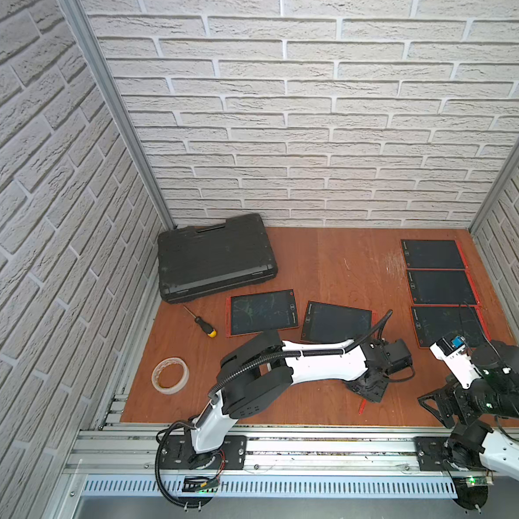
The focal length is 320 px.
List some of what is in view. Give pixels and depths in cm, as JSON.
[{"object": "black plastic tool case", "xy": [236, 252], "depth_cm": 108.0}, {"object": "white tape roll", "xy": [164, 362], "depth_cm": 87.9}, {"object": "black screwdriver", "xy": [211, 333], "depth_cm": 93.3}]
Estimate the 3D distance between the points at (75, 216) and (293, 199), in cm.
66.5
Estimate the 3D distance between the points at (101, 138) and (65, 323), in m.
0.486
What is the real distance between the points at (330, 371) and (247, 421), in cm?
39.1
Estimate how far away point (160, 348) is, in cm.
92.3
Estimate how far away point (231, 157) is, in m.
1.039
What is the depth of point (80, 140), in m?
0.765
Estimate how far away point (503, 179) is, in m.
1.059
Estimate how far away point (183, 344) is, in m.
0.936
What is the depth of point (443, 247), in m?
1.187
